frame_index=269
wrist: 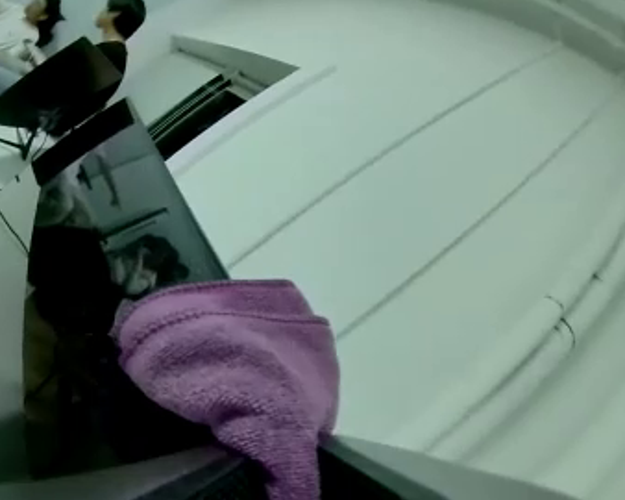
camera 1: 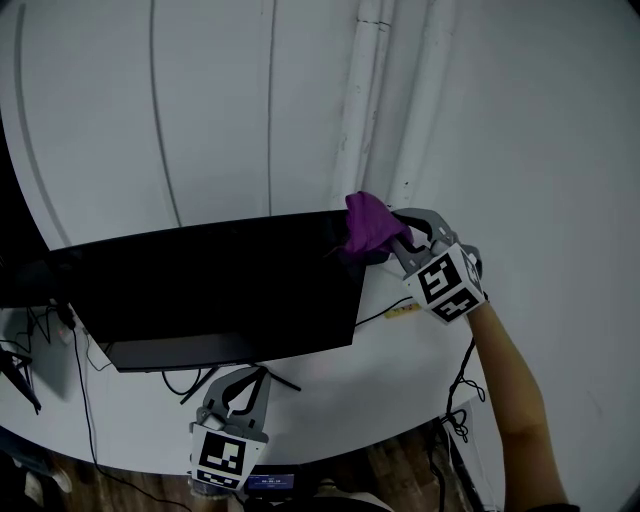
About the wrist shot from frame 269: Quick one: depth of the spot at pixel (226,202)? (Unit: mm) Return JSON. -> {"answer_mm": 783}
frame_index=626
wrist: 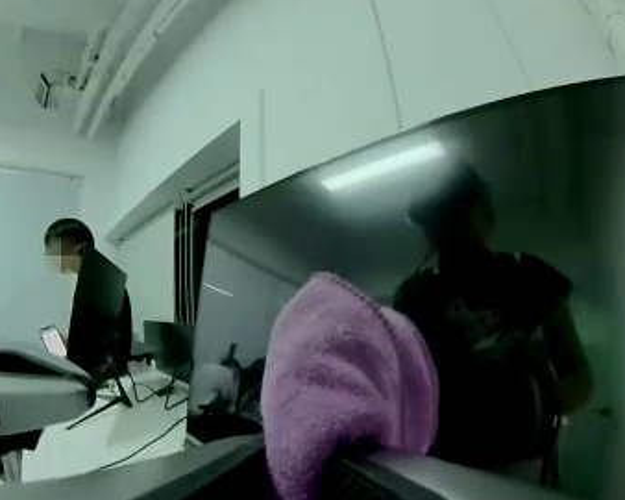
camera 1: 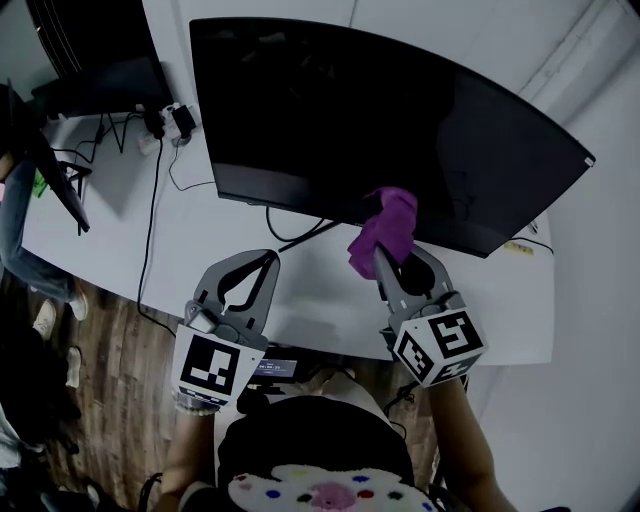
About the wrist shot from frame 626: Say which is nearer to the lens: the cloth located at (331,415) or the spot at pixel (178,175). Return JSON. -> {"answer": "cloth located at (331,415)"}
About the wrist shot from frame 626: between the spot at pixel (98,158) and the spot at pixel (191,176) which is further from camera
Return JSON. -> {"answer": "spot at pixel (98,158)"}
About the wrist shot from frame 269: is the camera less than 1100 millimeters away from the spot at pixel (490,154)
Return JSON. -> {"answer": true}
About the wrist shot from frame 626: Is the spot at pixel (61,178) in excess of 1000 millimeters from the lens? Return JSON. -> {"answer": true}
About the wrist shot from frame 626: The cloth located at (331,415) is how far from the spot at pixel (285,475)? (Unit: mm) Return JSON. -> {"answer_mm": 28}
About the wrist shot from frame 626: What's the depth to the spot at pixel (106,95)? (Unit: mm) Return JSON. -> {"answer_mm": 1864}
